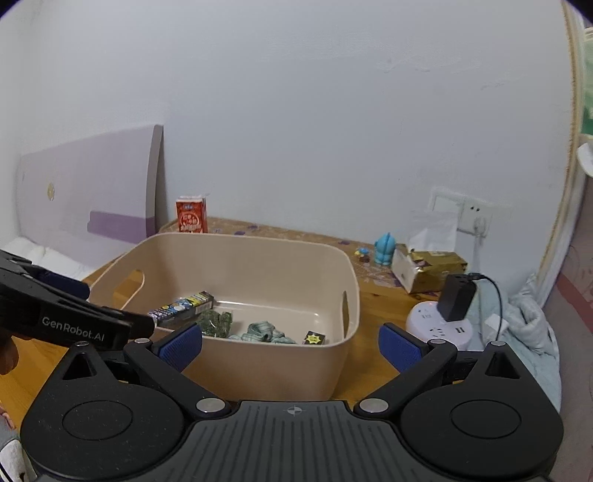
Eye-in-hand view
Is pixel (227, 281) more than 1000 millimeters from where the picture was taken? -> nope
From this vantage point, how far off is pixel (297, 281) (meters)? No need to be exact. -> about 0.41 meters
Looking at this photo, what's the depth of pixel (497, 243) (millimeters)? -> about 588 millimeters
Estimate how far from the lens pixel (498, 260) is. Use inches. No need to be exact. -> about 24 inches
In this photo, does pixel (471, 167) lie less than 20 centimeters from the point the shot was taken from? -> nope
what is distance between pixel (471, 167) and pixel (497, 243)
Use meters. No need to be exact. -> about 0.22 meters
